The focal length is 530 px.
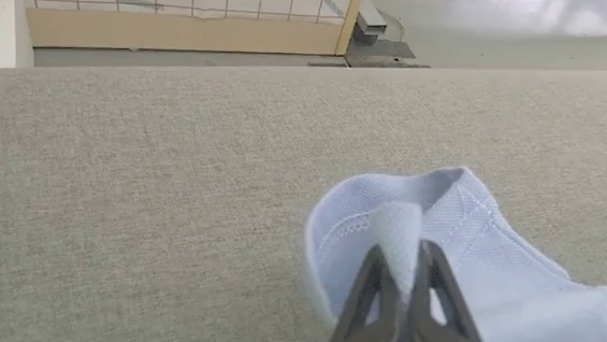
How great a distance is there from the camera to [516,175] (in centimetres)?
31.8

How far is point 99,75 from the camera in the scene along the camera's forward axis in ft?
1.04

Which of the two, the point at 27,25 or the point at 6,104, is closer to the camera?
the point at 6,104

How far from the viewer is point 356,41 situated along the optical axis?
101.7cm

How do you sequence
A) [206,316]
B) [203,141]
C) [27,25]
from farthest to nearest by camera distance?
[27,25] > [203,141] > [206,316]

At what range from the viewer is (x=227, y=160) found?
0.28m

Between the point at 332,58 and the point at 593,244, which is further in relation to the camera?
the point at 332,58

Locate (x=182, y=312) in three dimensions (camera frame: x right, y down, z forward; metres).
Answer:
(-0.048, 0.057, 0.217)

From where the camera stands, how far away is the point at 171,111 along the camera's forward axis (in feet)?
1.00

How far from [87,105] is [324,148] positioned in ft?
0.41

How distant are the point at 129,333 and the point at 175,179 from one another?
8.3 cm

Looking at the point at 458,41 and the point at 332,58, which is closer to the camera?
the point at 332,58

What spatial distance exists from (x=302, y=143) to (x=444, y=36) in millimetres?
926

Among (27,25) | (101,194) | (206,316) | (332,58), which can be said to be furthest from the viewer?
(332,58)

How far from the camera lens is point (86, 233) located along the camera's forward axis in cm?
23.6

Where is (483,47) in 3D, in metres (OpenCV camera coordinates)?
(0.393, -0.270, 1.132)

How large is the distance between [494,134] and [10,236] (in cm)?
27.7

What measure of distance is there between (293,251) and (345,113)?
0.12m

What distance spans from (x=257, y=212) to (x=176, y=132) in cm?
6.7

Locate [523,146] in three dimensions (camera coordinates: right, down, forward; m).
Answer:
(0.149, -0.017, 0.343)

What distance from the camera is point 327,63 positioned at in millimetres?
968

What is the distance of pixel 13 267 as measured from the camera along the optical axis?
0.722 ft

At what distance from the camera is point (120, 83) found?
0.32 meters
